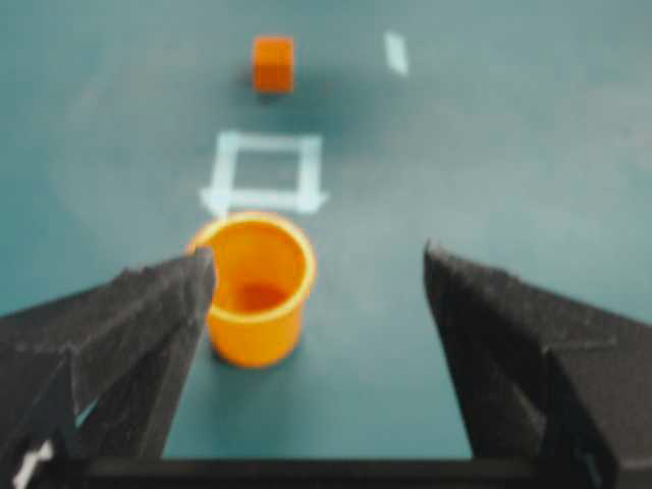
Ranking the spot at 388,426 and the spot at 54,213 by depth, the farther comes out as the spot at 54,213.
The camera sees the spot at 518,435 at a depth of 12.3 cm.
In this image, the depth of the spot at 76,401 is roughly 9.3 cm.
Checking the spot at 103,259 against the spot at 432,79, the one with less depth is the spot at 103,259.
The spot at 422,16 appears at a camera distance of 50.7 cm.
